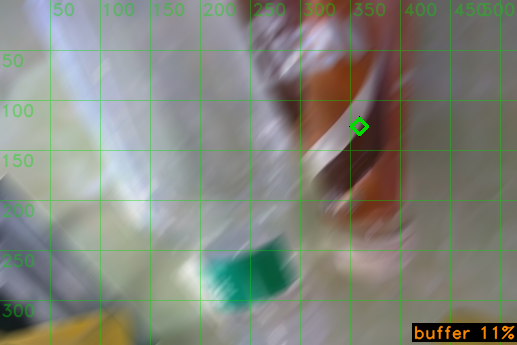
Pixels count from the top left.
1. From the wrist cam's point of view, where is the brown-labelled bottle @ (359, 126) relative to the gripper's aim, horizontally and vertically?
Move 3 cm right and 4 cm up.
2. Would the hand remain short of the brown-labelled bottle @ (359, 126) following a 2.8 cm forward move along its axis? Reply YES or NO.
YES
